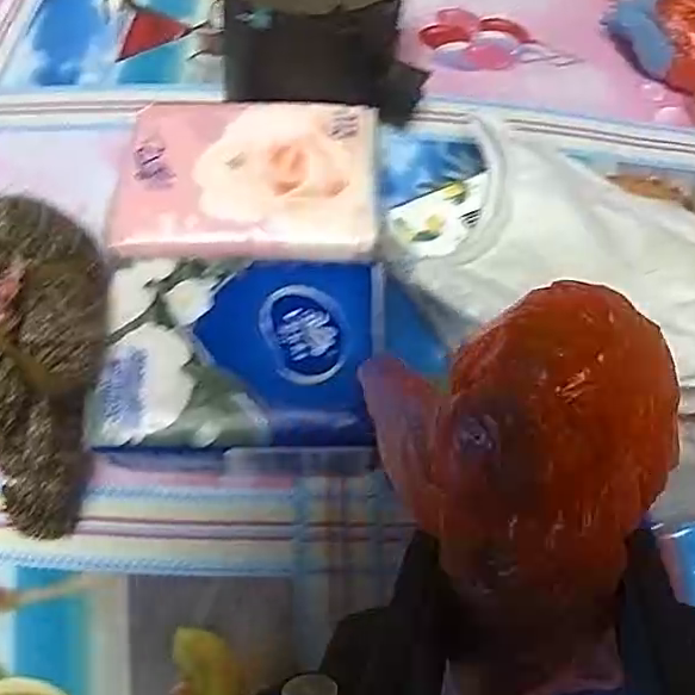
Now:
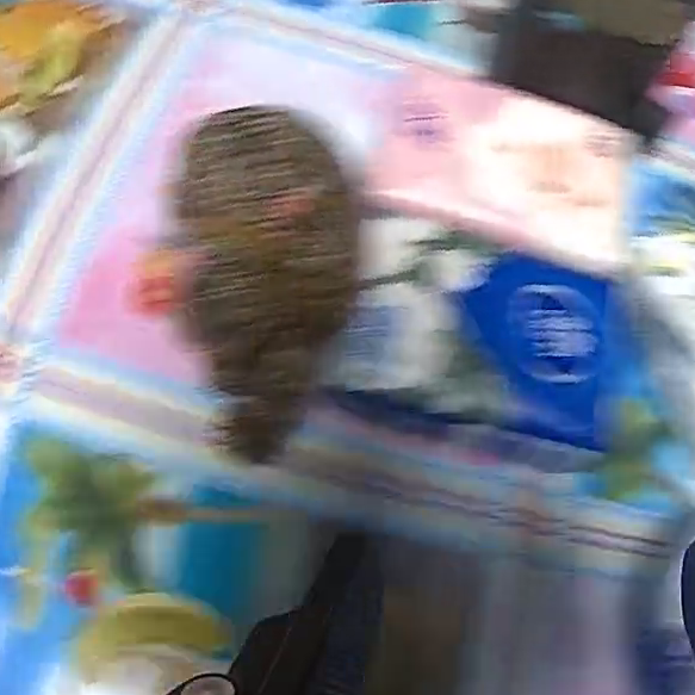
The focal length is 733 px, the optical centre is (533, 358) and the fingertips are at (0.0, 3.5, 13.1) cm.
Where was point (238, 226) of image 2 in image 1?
out of view
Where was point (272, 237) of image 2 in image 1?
[2, 320]
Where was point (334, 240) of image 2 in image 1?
[64, 304]
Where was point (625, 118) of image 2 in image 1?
[364, 93]
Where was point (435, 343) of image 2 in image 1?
[187, 377]
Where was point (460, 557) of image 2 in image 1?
[275, 583]
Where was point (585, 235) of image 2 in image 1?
[330, 223]
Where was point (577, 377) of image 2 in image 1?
[330, 372]
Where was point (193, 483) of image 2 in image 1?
[18, 567]
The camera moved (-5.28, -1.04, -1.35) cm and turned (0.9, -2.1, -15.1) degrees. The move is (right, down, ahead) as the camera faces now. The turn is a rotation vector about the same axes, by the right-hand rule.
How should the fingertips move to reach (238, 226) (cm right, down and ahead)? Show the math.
Same point in image 1: out of view, so can't triangulate
Depth by eye ≈ 14.7 cm
Right of the camera ≈ -6.3 cm
Down from the camera ≈ -2.9 cm
From the fingertips = (right, down, depth) − fingertips = (-6.3, -2.9, 14.7) − (0.0, 3.5, 13.1) = (-6.3, -6.4, 1.6) cm
Between the fingers? no
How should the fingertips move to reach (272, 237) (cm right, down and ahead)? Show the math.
Same point in image 1: (2, 320)
Lens distortion: too large to triangulate
Depth by eye ≈ 15.0 cm
Right of the camera ≈ -5.6 cm
Down from the camera ≈ -2.6 cm
From the fingertips = (right, down, depth) − fingertips = (-5.6, -2.6, 15.0) − (0.0, 3.5, 13.1) = (-5.6, -6.1, 1.9) cm
Between the fingers? no
